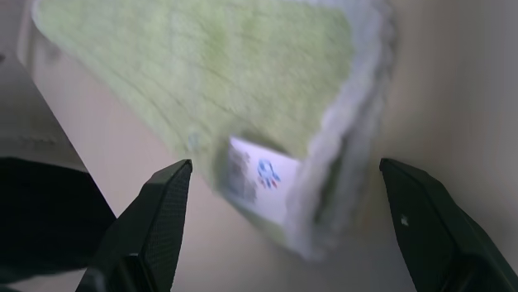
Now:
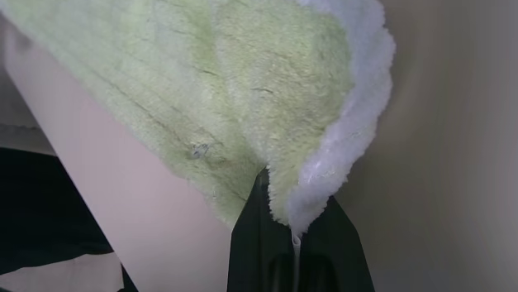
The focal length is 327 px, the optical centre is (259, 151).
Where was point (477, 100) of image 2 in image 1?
[443, 95]
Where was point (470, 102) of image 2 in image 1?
[438, 97]
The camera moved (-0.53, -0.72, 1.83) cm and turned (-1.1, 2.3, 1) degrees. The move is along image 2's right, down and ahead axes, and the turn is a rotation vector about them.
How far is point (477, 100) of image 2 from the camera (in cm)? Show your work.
In image 1: (443, 95)
Lens distortion: small
Without the rotation = (443, 95) rotated by (1.1, -2.3, -1) degrees = (426, 87)
Shift in x = 426 - 477 = -51 px
Pixels from centre = 426 - 259 = 167 px
Depth = (focal length * move right - pixels from centre * move ahead) / shift = (327 * (-0.53) - 167 * 1.83) / (-51) = (-173.31 - 305.61) / (-51) = -478.92 / (-51) = 9.4 cm
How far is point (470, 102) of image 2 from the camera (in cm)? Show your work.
In image 1: (438, 97)
Lens distortion: small
Without the rotation = (438, 97) rotated by (1.1, -2.3, -1) degrees = (421, 89)
Shift in x = 421 - 470 = -49 px
Pixels from centre = 421 - 259 = 162 px
Depth = (focal length * move right - pixels from centre * move ahead) / shift = (327 * (-0.53) - 162 * 1.83) / (-49) = (-173.31 - 296.46) / (-49) = -469.77 / (-49) = 9.6 cm
